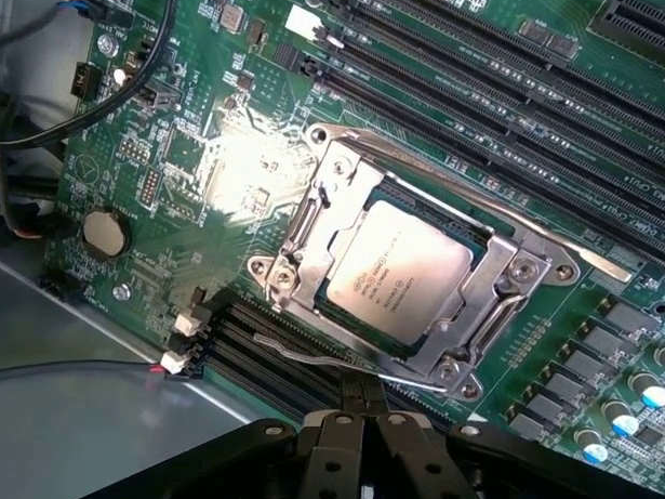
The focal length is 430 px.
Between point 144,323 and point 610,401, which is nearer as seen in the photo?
point 610,401

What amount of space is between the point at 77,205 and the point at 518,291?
0.18 m

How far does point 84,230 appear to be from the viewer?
0.584 ft

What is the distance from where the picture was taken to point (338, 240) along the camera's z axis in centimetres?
14.9

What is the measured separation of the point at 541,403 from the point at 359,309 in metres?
0.07

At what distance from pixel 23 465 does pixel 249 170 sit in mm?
120

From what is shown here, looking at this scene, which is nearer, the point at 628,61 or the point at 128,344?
the point at 628,61

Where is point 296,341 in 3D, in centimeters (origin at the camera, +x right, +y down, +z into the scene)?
(-1.4, 3.6, 16.8)

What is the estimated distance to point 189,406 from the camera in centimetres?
17.5

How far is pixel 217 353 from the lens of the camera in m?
0.18

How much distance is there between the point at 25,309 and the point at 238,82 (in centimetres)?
13.3

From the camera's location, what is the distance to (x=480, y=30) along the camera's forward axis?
0.411 feet

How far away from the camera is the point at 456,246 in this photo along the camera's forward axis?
5.46 inches

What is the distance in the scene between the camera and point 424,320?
148 mm

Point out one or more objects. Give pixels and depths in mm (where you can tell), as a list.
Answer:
- cpu (398, 270): 145 mm
- thin wire retention lever (316, 360)

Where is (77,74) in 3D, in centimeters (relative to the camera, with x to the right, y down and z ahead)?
(-9.6, -6.6, 15.8)

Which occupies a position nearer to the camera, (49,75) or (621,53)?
(621,53)

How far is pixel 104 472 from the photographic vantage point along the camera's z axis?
137mm
